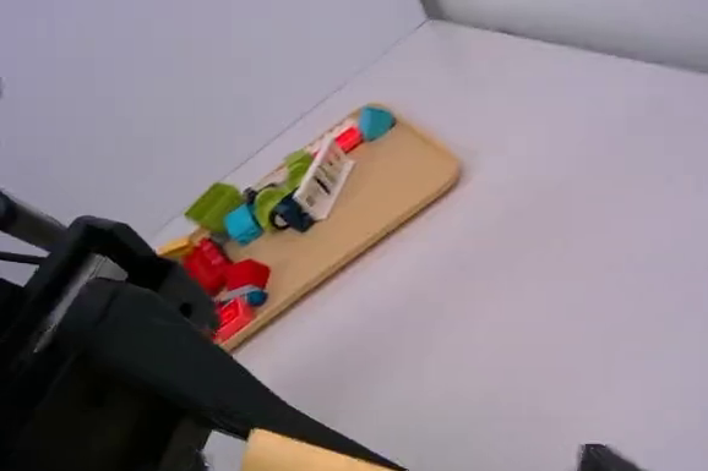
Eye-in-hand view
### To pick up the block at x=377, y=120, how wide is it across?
Around 0.044 m across.

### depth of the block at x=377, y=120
I'd say 0.578 m.

